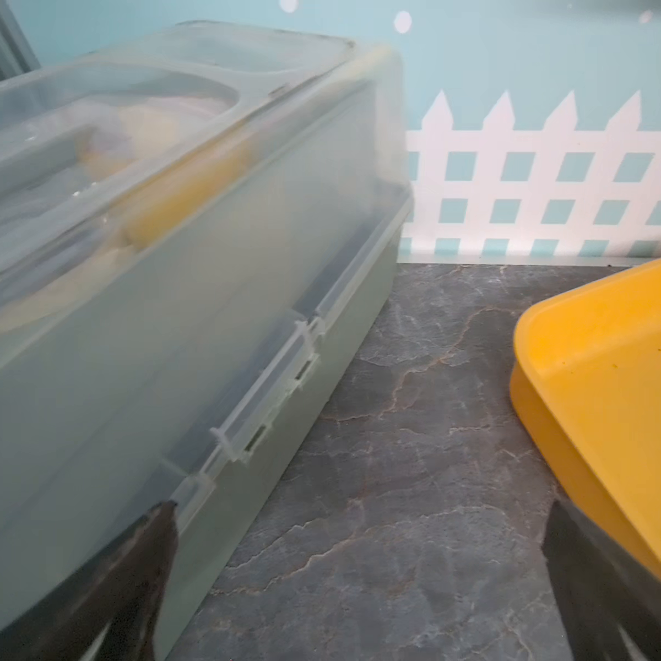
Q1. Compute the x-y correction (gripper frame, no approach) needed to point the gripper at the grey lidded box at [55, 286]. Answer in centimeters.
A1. You'd move 8.6 centimeters left and 4.9 centimeters up.

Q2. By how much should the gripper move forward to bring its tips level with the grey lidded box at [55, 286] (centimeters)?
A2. 3.6 centimeters forward.

